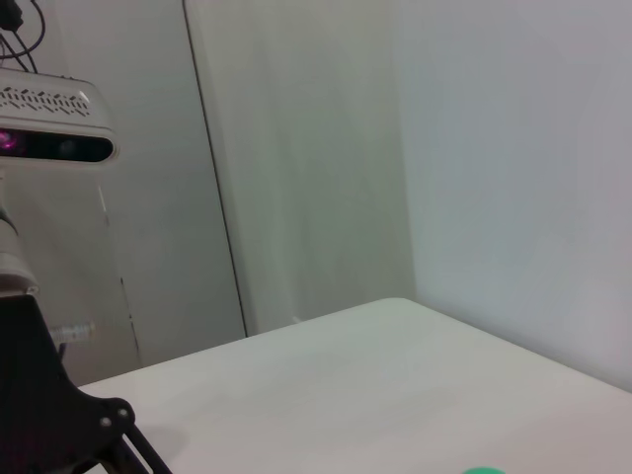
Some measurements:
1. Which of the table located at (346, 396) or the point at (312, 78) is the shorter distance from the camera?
The table located at (346, 396)
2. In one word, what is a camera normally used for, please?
Imaging
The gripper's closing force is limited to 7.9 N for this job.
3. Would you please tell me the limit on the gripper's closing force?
The gripper's closing force is limited to 7.9 N.
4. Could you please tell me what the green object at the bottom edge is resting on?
On the white table
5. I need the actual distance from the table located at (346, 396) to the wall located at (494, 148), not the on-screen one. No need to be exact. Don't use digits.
Twenty-nine centimetres
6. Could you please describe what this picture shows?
A mostly bare white surface stands in front of pale walls or panels, with black and white robot equipment at the left and a bit of a green object at the bottom edge.
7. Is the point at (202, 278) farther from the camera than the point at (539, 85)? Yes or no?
Yes
